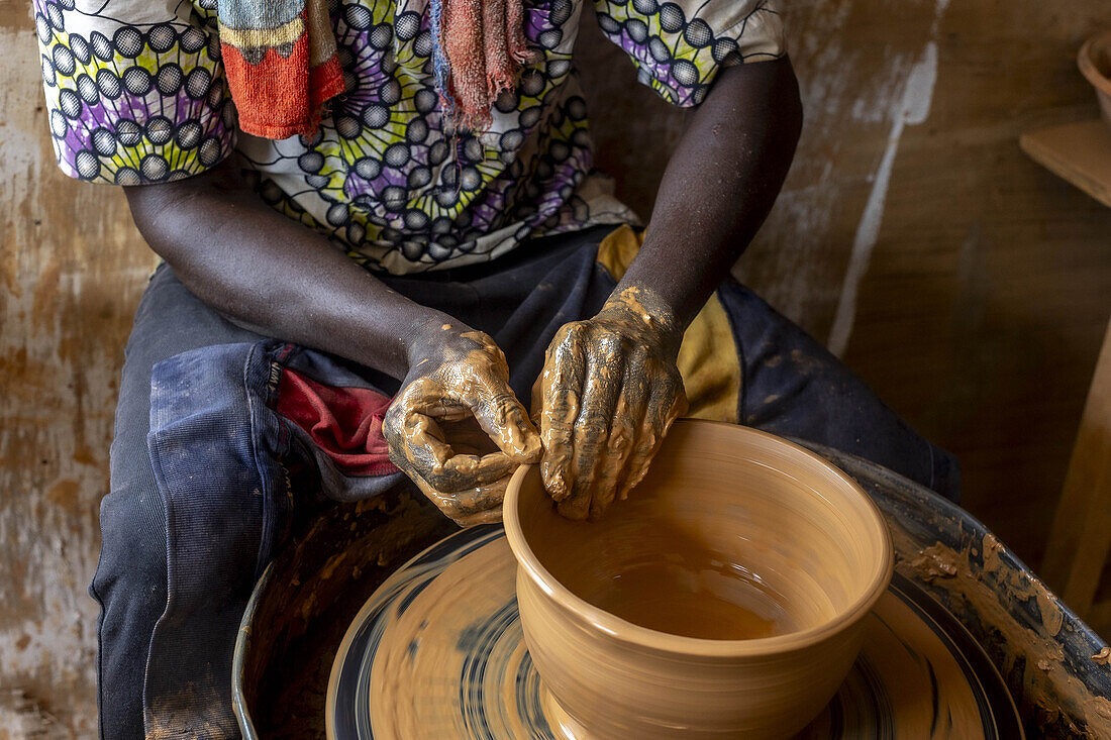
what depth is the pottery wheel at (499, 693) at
Looking through the camera, the pottery wheel at (499, 693) is about 91.1 cm away.
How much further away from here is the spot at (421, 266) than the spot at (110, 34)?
In this image, the spot at (421, 266) is behind the spot at (110, 34) by roughly 20.0 cm.
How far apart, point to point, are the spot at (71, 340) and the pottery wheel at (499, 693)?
In the real scene, the spot at (71, 340) and the pottery wheel at (499, 693) are separated by 65.8 cm, point to point.
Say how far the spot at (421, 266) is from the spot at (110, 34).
Straight-line distance, the spot at (421, 266) to the spot at (110, 34): 31.2 cm.
